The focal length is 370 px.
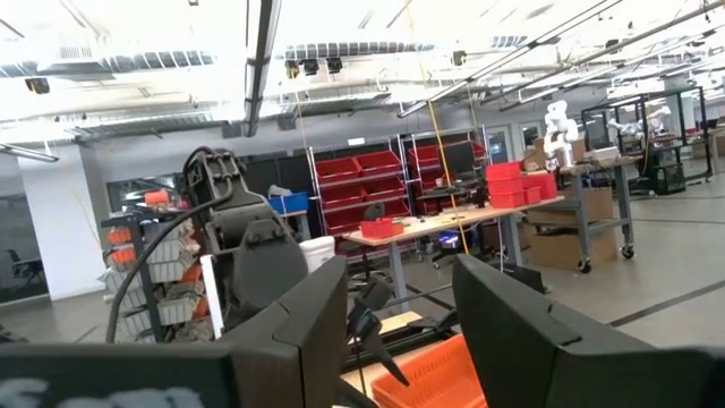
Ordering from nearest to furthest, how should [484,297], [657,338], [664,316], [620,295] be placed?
[484,297]
[657,338]
[664,316]
[620,295]

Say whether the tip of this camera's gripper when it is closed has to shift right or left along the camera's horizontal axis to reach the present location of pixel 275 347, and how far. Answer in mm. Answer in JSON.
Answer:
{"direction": "left", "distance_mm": 24}

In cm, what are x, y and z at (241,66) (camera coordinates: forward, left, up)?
(343.8, 114.5, 131.5)

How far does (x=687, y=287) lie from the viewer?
2.51 metres

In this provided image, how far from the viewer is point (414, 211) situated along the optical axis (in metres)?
4.34

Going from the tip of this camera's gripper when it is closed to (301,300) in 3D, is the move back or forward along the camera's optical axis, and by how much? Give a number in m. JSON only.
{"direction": "back", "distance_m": 0.035}

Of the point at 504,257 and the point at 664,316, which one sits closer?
the point at 664,316

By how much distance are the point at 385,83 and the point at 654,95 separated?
370.7 cm

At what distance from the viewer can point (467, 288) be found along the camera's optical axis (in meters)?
0.09

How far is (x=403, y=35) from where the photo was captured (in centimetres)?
402.3

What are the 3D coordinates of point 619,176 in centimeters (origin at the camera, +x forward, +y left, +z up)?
(333.3, -232.8, 27.7)

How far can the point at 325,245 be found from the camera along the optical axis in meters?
3.57

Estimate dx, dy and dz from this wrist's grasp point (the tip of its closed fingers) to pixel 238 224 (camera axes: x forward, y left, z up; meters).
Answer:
(0.263, 0.138, 0.000)

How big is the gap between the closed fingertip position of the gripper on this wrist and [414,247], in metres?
4.50

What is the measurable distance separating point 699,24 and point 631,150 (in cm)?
164.6

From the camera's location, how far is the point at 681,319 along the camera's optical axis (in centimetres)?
214.6

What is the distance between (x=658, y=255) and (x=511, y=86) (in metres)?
2.83

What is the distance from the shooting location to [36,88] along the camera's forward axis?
354.8 cm

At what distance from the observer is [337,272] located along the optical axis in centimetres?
9.0

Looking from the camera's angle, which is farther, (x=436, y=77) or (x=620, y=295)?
(x=436, y=77)

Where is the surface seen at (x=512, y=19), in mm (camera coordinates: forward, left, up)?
(4245, -1726, 2168)

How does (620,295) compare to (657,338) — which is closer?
(657,338)

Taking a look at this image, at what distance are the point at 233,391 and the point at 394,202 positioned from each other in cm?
428.2

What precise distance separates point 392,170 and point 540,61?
101.13 inches

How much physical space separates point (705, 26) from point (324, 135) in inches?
196.37

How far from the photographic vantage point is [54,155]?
455.2cm

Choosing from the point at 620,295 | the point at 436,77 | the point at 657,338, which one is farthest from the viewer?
the point at 436,77
